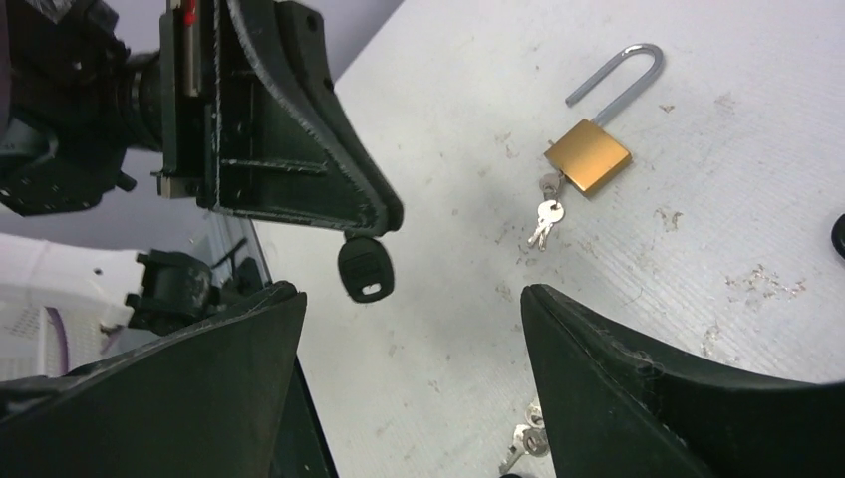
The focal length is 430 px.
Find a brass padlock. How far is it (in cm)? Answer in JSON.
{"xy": [588, 154], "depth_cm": 34.7}
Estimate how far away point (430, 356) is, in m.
0.38
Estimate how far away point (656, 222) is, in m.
0.31
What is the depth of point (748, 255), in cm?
26.9
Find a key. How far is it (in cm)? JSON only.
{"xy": [550, 211], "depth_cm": 36.2}
